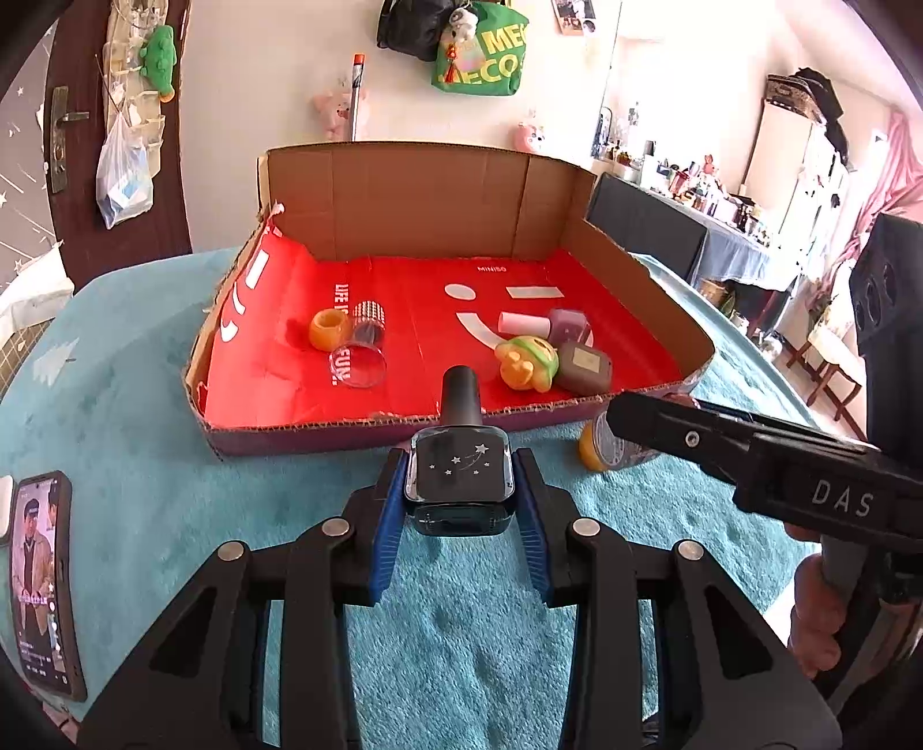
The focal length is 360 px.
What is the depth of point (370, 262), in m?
0.38
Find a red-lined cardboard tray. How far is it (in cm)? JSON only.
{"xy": [323, 434], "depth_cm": 17.4}
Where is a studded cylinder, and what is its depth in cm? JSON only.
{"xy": [368, 321], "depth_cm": 26.0}
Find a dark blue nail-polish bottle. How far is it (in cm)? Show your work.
Location: (460, 471)
Edges: (409, 453), (511, 449)
Size in the image = √((511 - 409)² + (453 - 449)²) = 102 px
True size ≈ 3.3 cm
Depth = focal length × true size / size in the image = 360 × 3.3 / 102 = 11.6 cm
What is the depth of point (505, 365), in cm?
24.4
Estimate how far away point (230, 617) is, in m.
0.04
